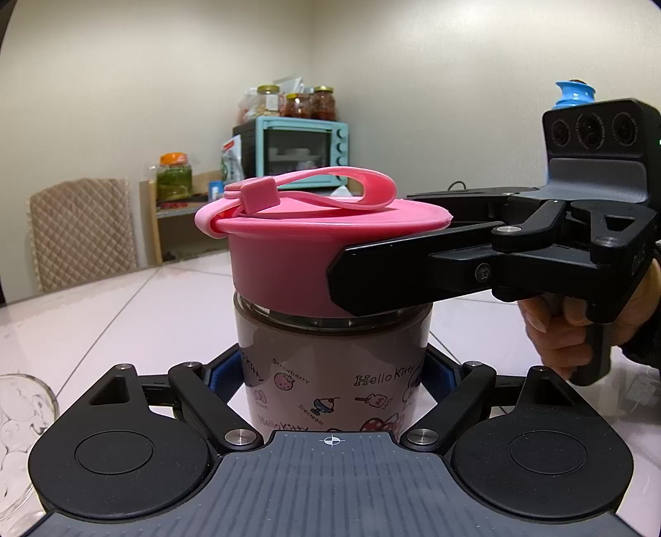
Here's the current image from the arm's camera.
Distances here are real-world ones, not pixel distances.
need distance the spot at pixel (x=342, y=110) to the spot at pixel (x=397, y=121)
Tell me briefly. Roughly 0.317 meters in a straight line.
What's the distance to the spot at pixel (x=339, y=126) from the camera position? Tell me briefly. About 1.214 meters from the camera.
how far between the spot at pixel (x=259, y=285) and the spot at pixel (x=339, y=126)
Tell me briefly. It comes to 1.287 meters.
